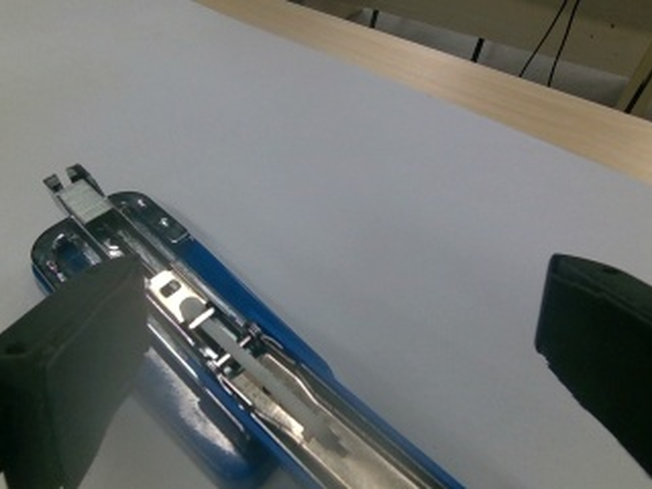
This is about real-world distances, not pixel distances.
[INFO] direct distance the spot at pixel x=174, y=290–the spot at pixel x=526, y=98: 0.292 metres
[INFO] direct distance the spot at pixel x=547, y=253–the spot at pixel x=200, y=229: 0.154 metres
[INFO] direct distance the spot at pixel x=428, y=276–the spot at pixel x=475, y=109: 0.178 metres
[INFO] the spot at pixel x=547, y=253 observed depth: 0.196 metres
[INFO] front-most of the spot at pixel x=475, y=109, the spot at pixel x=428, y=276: the spot at pixel x=428, y=276
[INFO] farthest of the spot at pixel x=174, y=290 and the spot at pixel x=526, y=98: the spot at pixel x=526, y=98
